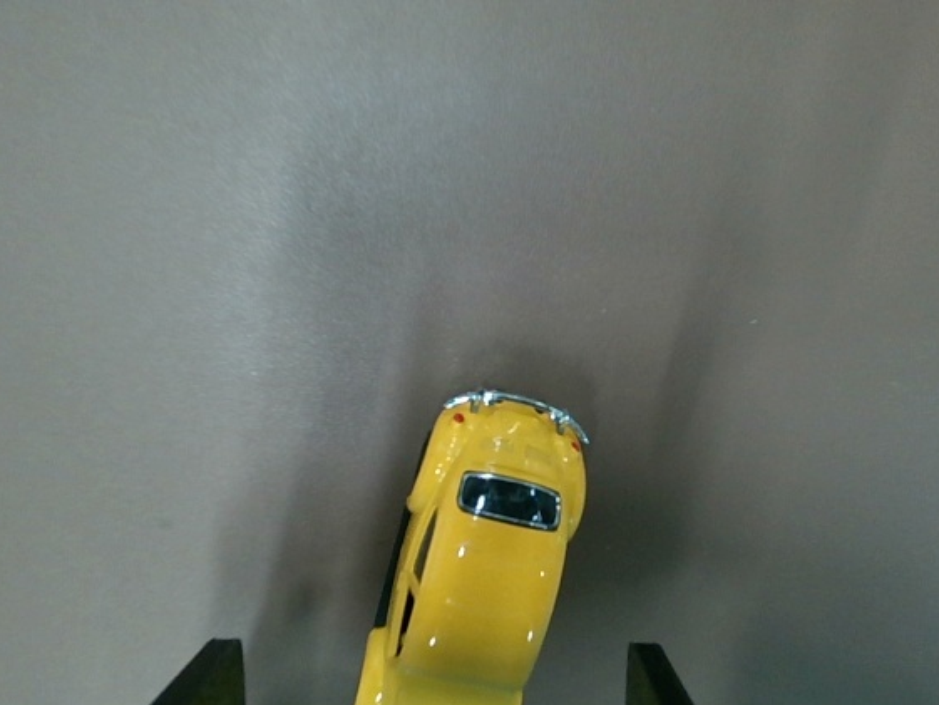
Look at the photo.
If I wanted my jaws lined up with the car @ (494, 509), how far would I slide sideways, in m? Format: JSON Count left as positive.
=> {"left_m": -0.014}
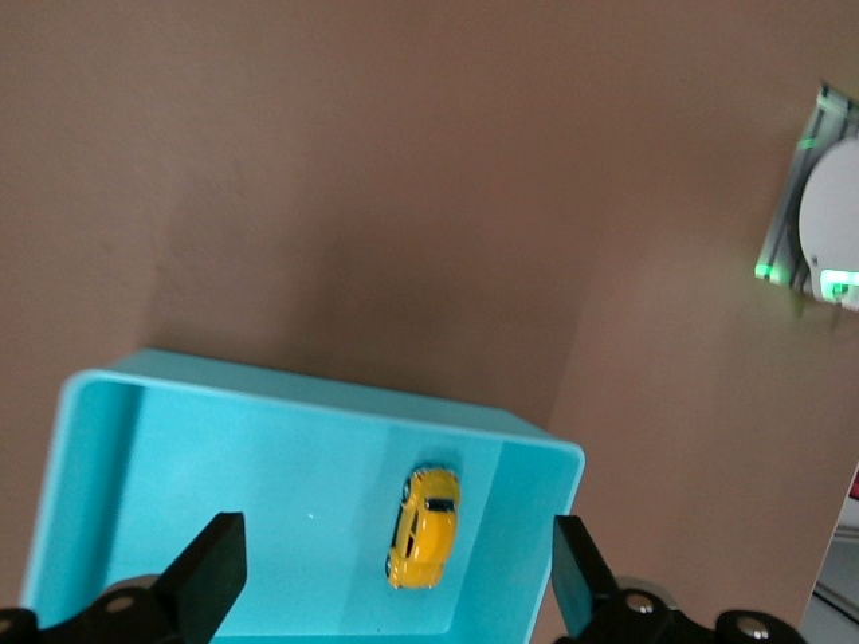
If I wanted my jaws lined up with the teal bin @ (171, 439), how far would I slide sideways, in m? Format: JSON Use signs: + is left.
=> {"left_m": 0.176}
